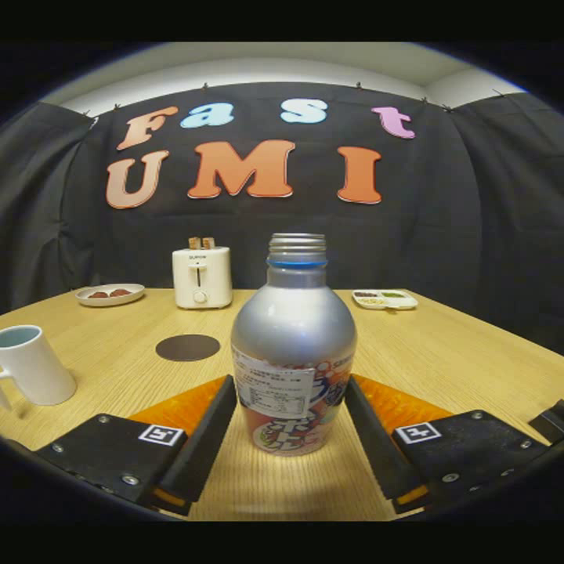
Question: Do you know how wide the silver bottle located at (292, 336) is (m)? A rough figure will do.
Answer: 0.06 m

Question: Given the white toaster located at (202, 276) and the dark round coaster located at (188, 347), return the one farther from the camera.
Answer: the white toaster

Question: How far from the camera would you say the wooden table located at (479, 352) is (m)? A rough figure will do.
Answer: 0.30 m

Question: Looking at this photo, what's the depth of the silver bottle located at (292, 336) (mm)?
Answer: 110 mm

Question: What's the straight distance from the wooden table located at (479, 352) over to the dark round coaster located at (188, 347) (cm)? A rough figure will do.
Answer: 46 cm

